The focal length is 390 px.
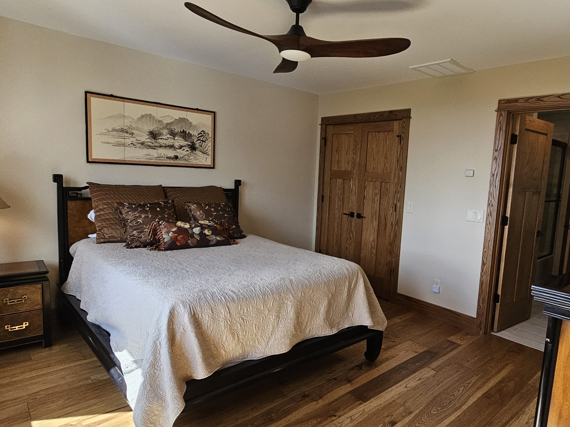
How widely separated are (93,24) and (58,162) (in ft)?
3.63

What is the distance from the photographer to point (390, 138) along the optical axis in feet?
13.0

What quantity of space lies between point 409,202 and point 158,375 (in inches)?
110

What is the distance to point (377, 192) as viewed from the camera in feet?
13.5

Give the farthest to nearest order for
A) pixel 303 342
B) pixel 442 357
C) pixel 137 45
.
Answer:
pixel 137 45, pixel 442 357, pixel 303 342

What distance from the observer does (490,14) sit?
2115 millimetres

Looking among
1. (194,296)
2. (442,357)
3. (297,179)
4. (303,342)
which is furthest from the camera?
(297,179)

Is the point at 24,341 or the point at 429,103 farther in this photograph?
the point at 429,103

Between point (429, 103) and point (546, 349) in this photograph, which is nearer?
point (546, 349)

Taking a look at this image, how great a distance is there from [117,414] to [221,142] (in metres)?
2.66

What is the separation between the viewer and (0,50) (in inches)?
121

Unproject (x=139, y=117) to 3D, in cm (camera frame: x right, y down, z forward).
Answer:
(-127, -86, 367)

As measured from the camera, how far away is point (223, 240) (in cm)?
327

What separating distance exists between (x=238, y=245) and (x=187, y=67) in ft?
6.07

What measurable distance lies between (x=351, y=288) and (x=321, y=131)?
107 inches

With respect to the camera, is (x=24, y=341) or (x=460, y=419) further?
(x=24, y=341)

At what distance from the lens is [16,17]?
121 inches

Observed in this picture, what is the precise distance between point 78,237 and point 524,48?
12.4 feet

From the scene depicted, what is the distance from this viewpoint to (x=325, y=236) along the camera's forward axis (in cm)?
484

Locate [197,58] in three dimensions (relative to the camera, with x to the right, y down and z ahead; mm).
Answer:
(-772, -1422, 3665)

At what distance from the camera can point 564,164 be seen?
13.7 feet

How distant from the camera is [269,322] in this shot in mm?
2147

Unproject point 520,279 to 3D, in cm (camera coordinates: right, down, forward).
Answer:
(224, 63, 338)
